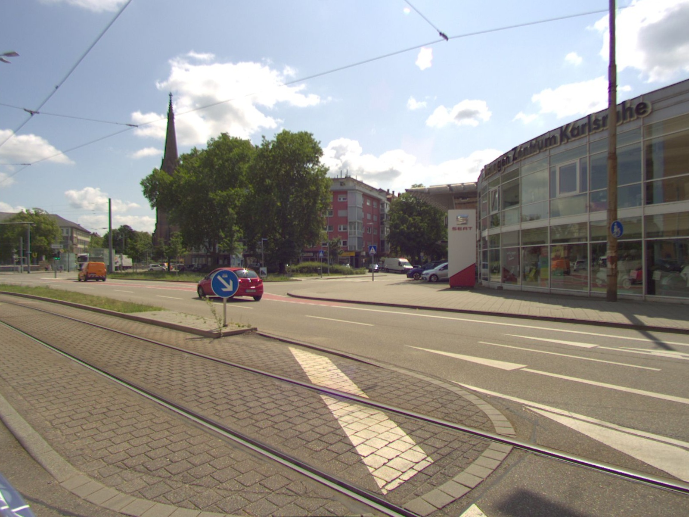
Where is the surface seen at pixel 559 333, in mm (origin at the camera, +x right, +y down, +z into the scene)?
(4508, 1534, 9268)

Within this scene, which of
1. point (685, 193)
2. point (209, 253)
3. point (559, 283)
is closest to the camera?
point (685, 193)

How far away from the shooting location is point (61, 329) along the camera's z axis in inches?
361

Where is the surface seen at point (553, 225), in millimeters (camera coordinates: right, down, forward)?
(9745, -1504, 20497)

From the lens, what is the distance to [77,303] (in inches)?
574

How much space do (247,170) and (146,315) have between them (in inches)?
1809

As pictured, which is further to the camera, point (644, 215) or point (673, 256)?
point (673, 256)

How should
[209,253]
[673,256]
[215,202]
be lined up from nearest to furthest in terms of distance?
[673,256] → [215,202] → [209,253]

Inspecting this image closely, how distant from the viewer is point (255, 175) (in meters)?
54.9

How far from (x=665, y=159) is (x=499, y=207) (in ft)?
25.1

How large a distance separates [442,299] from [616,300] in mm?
5688

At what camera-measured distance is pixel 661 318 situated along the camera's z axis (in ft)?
35.7

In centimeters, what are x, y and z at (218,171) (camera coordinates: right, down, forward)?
(-1760, -1179, 5893)

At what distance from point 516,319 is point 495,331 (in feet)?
9.29

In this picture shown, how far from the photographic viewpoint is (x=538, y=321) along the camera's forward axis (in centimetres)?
1159

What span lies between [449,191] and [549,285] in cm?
1667

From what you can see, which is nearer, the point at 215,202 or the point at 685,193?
the point at 685,193

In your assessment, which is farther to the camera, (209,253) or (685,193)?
(209,253)

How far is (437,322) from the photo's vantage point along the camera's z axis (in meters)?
10.9

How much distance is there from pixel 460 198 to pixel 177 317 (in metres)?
33.5

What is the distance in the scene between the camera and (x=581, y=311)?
41.1ft

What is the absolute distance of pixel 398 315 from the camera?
42.2 ft

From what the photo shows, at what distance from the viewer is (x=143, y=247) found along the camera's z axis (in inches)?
2044
